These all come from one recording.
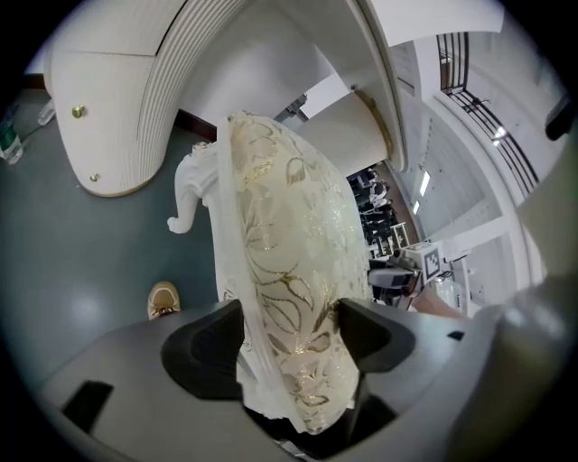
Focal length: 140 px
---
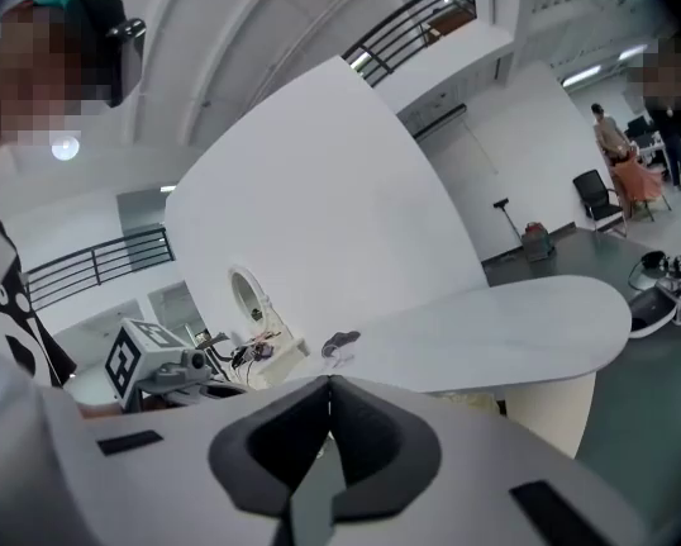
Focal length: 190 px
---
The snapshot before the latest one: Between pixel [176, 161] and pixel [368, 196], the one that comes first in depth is pixel [176, 161].
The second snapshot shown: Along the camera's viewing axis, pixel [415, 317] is 29.0 in out.
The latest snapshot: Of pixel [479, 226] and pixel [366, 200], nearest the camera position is pixel [366, 200].
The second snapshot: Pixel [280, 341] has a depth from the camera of 53.2 in.
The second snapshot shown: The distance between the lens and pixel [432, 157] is 102.7 in.
